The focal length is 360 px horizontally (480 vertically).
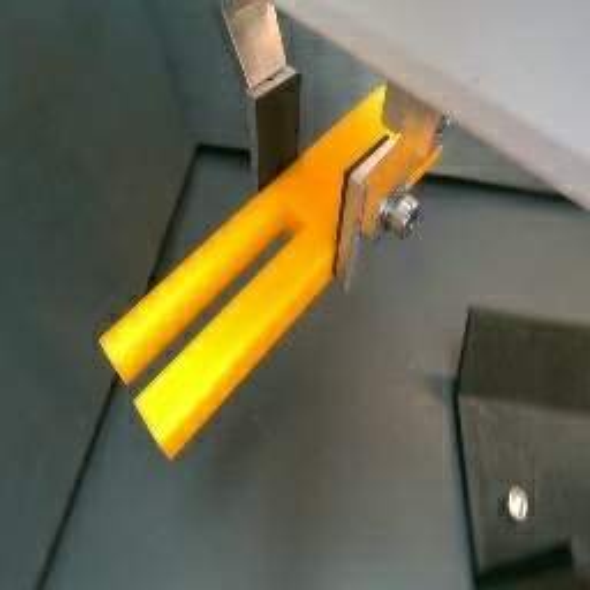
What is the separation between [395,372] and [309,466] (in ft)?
0.235

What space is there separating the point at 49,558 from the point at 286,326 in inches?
6.07

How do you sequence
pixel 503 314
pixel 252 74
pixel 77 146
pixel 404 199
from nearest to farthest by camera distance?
pixel 404 199, pixel 252 74, pixel 503 314, pixel 77 146

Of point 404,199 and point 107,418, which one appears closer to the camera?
point 404,199

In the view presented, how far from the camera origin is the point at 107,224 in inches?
9.18

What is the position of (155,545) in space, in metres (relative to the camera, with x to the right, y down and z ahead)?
(-0.068, 0.095, 0.183)

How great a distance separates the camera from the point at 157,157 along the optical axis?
0.911 ft

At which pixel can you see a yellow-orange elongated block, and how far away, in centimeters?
(233, 335), 12.1 centimeters

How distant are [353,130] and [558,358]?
156mm

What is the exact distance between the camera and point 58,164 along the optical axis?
21.6cm

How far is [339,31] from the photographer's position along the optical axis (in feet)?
0.245

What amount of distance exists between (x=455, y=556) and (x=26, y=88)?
30.9 centimetres

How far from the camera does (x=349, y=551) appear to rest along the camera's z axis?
18.3 cm

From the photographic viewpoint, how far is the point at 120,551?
181 millimetres

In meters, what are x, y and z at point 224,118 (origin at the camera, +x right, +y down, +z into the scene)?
(-0.054, -0.115, 0.309)

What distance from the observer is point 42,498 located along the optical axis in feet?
0.578

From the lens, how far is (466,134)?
0.294m

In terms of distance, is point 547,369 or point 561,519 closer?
point 561,519
